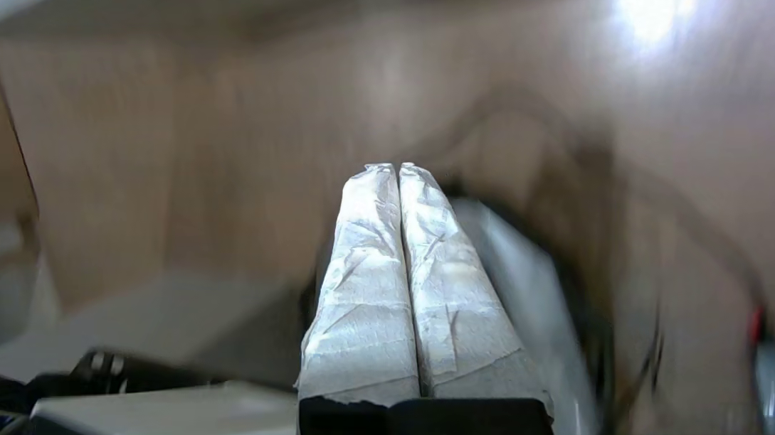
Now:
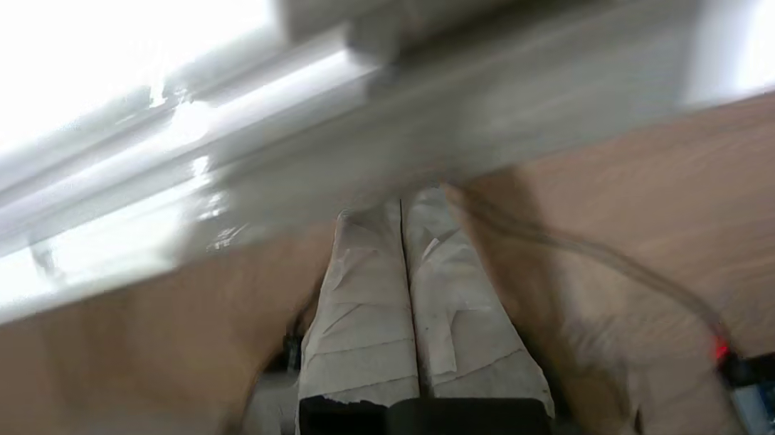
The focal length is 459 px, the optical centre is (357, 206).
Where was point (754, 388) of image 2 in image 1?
out of view
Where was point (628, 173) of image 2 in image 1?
[707, 126]
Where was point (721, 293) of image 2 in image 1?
[772, 264]
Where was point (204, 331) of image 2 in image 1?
[299, 206]
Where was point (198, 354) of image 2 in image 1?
[287, 227]
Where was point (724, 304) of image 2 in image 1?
[773, 275]
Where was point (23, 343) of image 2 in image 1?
[154, 189]
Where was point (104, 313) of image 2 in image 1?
[225, 174]
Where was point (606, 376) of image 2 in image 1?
[640, 324]
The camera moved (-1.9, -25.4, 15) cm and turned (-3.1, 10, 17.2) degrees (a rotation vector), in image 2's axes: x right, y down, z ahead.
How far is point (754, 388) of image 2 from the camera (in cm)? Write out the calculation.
Same point in image 1: out of view, so can't triangulate
Estimated depth ≈ 67.1 cm
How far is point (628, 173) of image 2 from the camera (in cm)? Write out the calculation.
Same point in image 1: (707, 126)
Lens distortion: small
Corrected for the turn = (707, 126) rotated by (3.1, -10, -17.2) degrees = (562, 29)
Disparity in y = 29 - 173 = -144 px
Pixels from centre = 29 - 206 = -177 px
Depth = (focal length · move down - pixels from centre · move ahead) / disparity = (459 · (-25.4) - (-177) · 15) / (-144) = (-11658.6 - (-2655)) / (-144) = -9003.6 / (-144) = 62.5 cm
